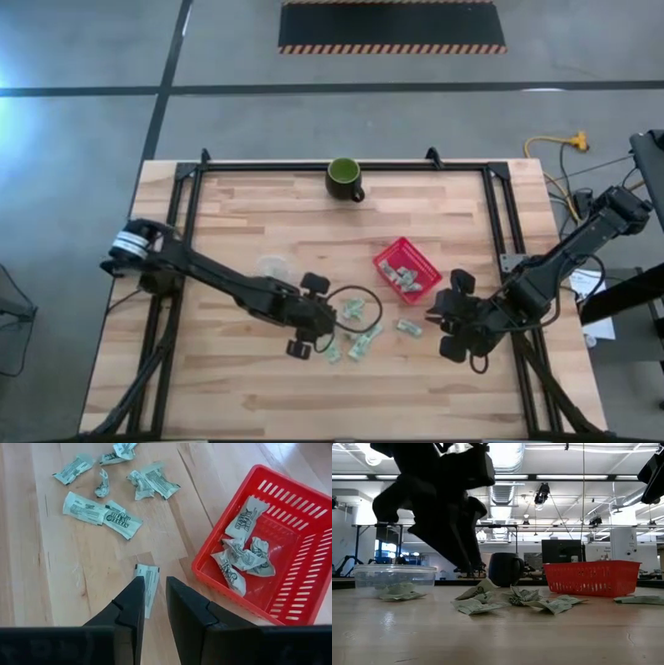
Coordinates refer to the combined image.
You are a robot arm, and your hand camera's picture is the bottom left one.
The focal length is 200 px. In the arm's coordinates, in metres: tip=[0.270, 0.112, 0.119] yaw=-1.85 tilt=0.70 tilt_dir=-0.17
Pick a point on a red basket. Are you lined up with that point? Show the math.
Red basket: pixel (307, 576)
Spot straight below the gripper: (160, 606)
Error right in the image ≈ 0.153 m
Error up in the image ≈ 0.026 m
Image right, in the arm's axes = (cos(yaw), sin(yaw)) = (cos(-1.85), sin(-1.85)) = (-0.276, -0.961)
Image up, in the arm's axes = (-sin(yaw), cos(yaw)) = (0.961, -0.276)
Move = error right × image right + error up × image up = 0.153 × (-0.276, -0.961) + 0.026 × (0.961, -0.276) = (-0.017, -0.154) m
Goal = tip + move = (0.270, 0.112) + (-0.017, -0.154) = (0.253, -0.042) m
Length of the move = √((-0.017)² + (-0.154)²) = 0.155 m
Lined up (within 0.02 m)? 0.155 ≥ 0.02, so no
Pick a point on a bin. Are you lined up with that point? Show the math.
Bin: pixel (289, 548)
Spot straight below the gripper: (160, 606)
Error right in the image ≈ 0.162 m
Error up in the image ≈ 0.068 m
Image right, in the arm's axes = (cos(yaw), sin(yaw)) = (cos(-1.85), sin(-1.85)) = (-0.276, -0.961)
Image up, in the arm's axes = (-sin(yaw), cos(yaw)) = (0.961, -0.276)
Move = error right × image right + error up × image up = 0.162 × (-0.276, -0.961) + 0.068 × (0.961, -0.276) = (0.021, -0.174) m
Goal = tip + move = (0.270, 0.112) + (0.021, -0.174) = (0.291, -0.062) m
Length of the move = √(0.021² + (-0.174)²) = 0.175 m
Lined up (within 0.02 m)? 0.175 ≥ 0.02, so no
